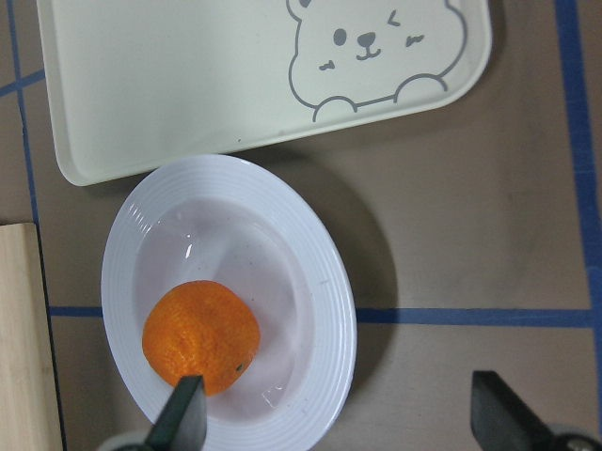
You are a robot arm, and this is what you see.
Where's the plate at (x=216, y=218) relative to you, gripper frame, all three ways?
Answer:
7.5 centimeters left / 4.5 centimeters up / 16.4 centimeters forward
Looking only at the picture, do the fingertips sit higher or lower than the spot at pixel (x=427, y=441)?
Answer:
higher
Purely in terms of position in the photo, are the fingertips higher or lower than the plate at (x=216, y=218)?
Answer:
lower
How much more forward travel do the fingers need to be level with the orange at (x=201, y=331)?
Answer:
11.1 centimeters
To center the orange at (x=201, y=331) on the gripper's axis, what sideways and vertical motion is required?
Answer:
7.5 centimeters left / 2.1 centimeters down
